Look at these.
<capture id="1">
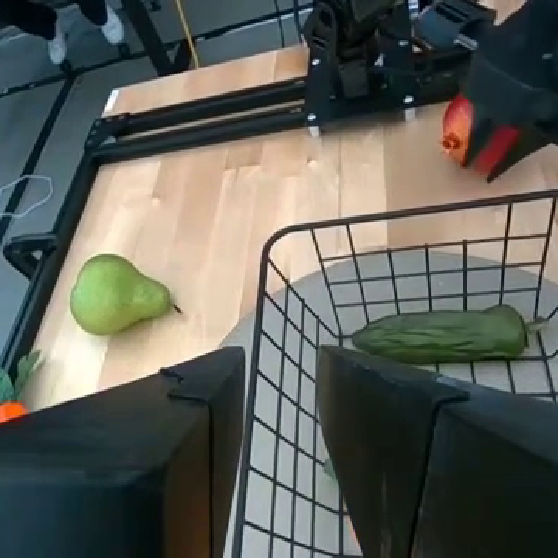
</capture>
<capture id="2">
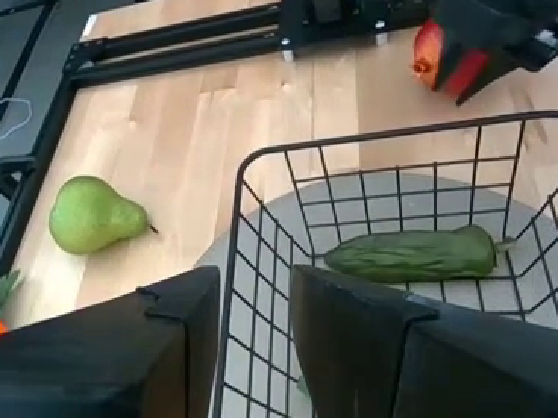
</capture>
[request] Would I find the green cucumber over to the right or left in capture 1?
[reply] right
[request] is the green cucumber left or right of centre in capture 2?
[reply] right
